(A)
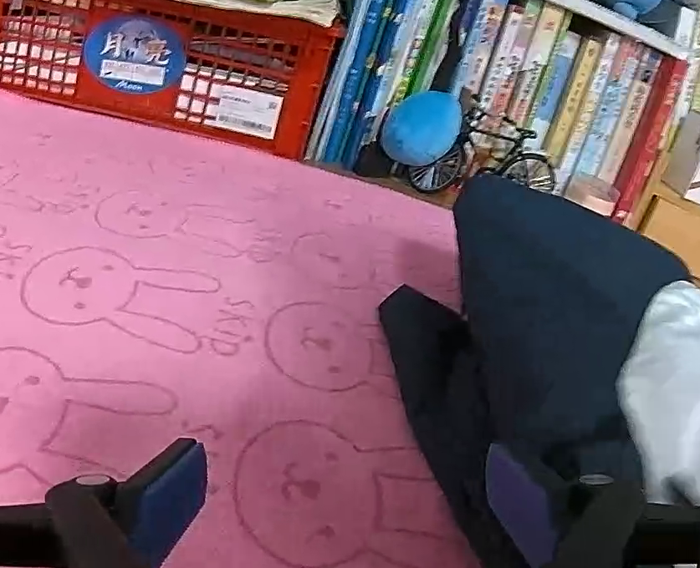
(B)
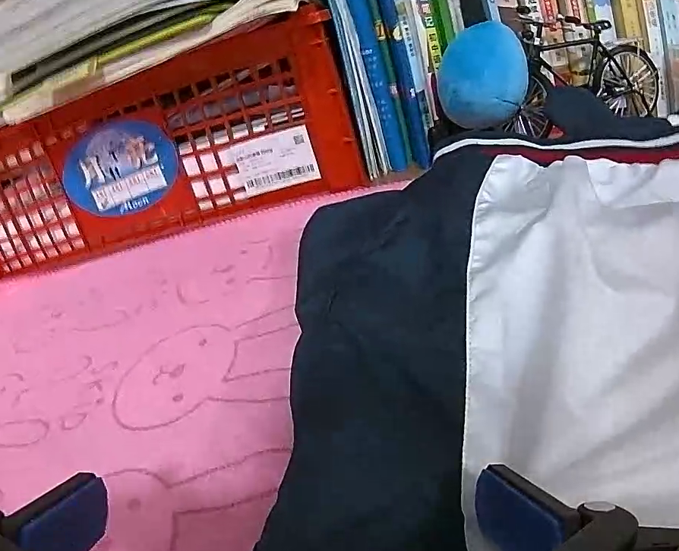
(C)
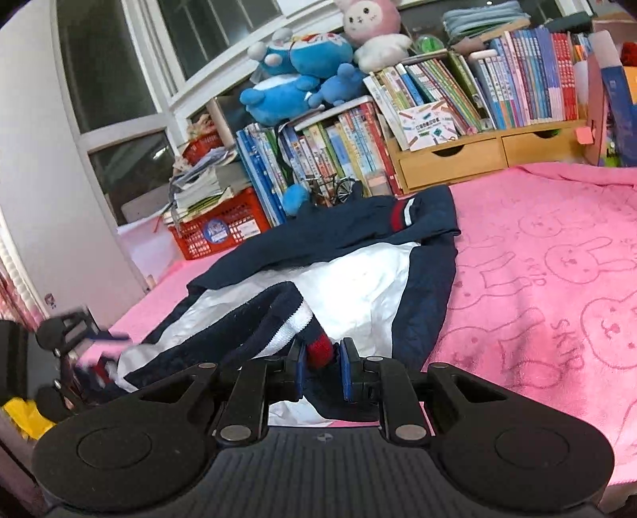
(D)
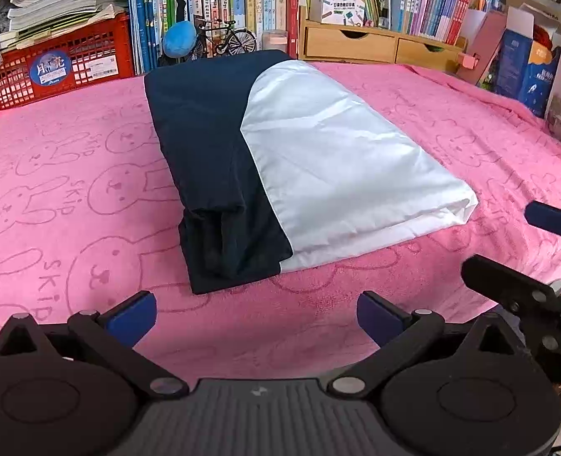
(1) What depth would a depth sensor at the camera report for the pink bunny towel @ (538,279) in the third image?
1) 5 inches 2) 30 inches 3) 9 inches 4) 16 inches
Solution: 3)
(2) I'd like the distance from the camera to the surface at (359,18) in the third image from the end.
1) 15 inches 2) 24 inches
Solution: 1)
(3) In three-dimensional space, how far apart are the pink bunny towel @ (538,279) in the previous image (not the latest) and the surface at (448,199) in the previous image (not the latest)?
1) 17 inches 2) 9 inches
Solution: 2)
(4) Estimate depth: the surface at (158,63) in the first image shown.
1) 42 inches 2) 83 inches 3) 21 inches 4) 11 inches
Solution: 3)
